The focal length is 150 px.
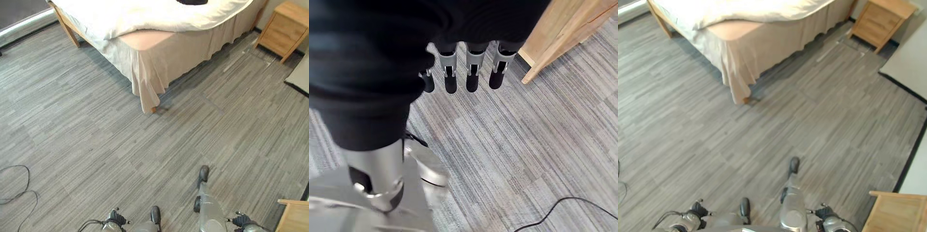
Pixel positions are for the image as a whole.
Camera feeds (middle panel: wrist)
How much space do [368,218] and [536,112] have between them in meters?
0.697

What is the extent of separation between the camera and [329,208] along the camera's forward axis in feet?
0.263

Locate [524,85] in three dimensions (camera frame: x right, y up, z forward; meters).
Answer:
(0.300, 0.167, 0.671)

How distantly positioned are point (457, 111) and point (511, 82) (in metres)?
0.270

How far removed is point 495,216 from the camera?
0.571m

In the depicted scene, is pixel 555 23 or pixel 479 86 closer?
pixel 555 23

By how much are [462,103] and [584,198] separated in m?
0.608

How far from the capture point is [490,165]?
0.605 meters

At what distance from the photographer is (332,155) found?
1.997ft

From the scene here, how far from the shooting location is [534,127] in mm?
638

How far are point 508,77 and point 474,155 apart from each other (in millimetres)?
372

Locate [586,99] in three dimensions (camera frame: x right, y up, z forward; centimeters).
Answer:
(57.1, 10.3, 66.9)

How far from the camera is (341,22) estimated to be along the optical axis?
40mm

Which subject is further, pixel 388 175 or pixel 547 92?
pixel 547 92

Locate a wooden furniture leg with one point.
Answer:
[560, 33]

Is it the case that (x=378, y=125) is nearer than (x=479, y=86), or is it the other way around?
(x=378, y=125)

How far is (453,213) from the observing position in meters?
0.572

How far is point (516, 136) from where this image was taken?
0.628 metres
